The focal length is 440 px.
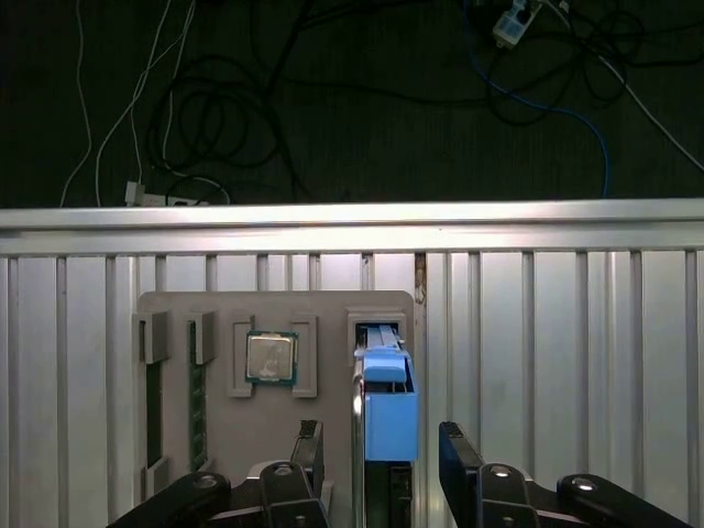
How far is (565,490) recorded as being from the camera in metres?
0.104

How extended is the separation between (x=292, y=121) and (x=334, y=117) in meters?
0.117

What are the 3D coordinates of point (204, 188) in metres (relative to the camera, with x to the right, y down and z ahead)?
(-0.406, -0.223, 1.191)

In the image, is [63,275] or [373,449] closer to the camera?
[373,449]

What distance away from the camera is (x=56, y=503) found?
0.338 m

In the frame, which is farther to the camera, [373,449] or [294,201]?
[294,201]

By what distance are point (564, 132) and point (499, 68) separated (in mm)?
244

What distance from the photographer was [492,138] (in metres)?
1.159

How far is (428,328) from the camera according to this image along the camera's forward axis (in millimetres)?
328

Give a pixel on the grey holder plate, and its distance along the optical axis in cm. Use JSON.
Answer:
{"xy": [219, 315], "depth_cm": 32.2}

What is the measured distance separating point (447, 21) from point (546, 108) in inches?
13.96

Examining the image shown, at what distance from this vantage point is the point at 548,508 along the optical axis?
103 millimetres

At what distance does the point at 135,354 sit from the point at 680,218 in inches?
16.03

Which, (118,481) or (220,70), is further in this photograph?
(220,70)

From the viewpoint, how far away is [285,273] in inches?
13.02

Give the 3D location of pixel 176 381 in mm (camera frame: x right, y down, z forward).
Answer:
(-131, 83, 324)

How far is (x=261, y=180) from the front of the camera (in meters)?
1.183

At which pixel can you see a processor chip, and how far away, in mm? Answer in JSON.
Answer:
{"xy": [270, 359], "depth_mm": 310}

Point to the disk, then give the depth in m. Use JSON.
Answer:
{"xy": [387, 396], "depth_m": 0.168}

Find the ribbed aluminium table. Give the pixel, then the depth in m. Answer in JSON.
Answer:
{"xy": [572, 330], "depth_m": 0.324}

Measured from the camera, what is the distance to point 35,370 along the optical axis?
338 millimetres
